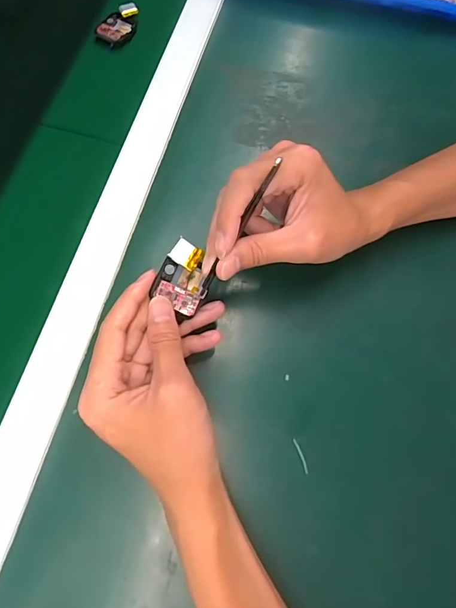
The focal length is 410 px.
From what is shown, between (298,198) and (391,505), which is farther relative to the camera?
(391,505)

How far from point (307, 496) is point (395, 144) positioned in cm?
31.5

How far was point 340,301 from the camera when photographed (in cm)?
36.3

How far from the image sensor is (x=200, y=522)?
0.26 metres

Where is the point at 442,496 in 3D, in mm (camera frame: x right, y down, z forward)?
(144, 126, 337)

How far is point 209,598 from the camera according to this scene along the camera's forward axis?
0.839 feet

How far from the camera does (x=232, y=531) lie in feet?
0.90

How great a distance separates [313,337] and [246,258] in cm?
10.8

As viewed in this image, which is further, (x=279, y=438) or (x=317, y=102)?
(x=317, y=102)

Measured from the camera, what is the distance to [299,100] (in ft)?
1.32

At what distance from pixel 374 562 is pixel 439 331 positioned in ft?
0.56

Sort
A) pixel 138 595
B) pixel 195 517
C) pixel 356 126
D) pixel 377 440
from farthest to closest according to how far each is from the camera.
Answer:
pixel 356 126
pixel 377 440
pixel 138 595
pixel 195 517

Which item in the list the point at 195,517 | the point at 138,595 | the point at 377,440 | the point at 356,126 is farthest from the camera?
the point at 356,126

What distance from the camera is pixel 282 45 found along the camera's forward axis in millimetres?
423

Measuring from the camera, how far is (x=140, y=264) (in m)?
0.83

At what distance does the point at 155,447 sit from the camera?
25.8 cm

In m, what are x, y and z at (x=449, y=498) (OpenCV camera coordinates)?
(0.149, 0.126, 0.337)

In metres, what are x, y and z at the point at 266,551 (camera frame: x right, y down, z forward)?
(0.021, 0.154, 0.308)

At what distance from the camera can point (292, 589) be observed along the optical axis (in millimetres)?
304

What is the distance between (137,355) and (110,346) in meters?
0.04

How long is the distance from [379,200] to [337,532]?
0.756 ft
